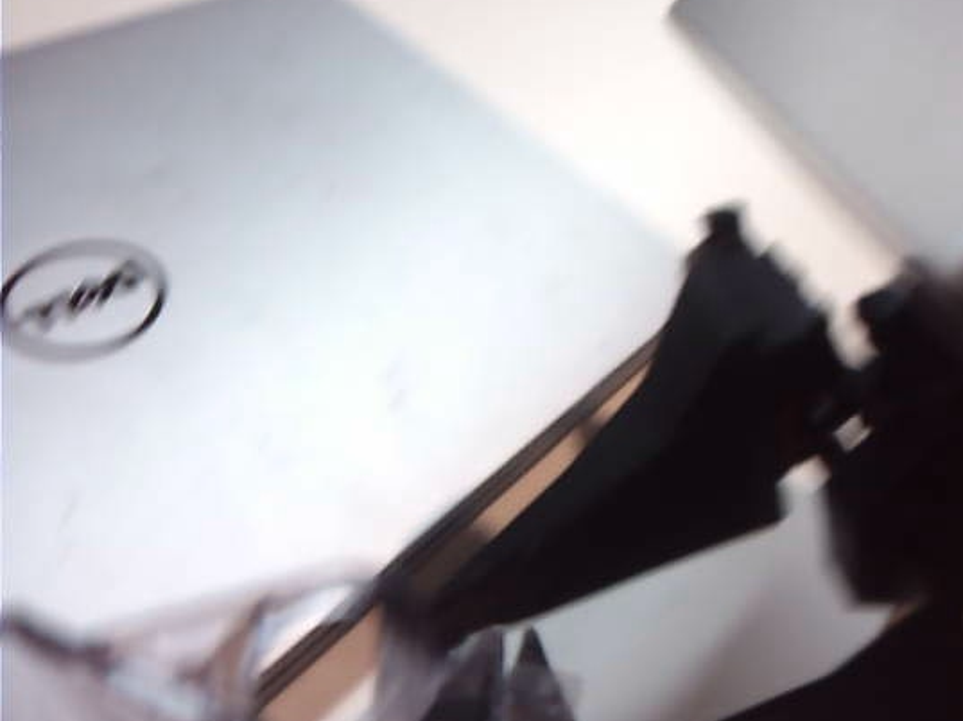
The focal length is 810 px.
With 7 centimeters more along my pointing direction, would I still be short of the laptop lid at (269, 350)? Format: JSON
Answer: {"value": true}
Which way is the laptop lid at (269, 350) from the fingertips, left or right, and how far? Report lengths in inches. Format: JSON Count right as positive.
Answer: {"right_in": -3.1}
